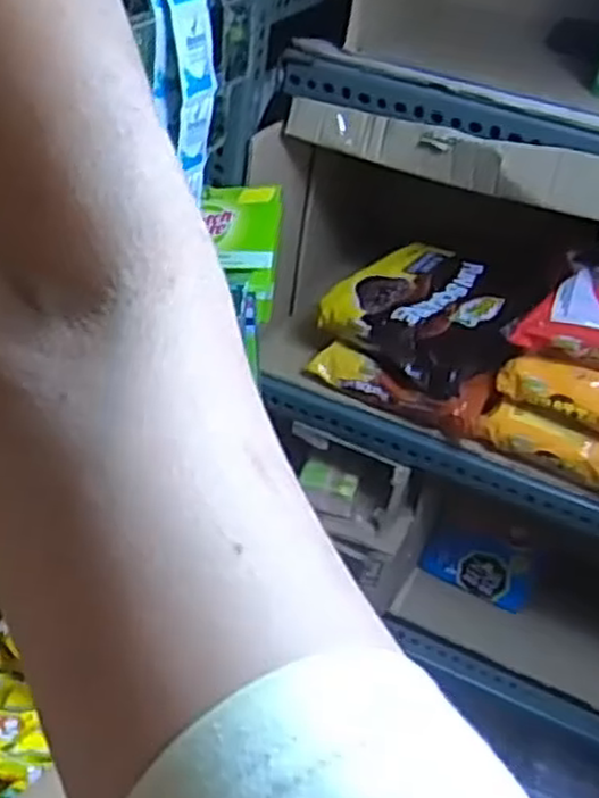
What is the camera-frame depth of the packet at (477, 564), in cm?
119.0
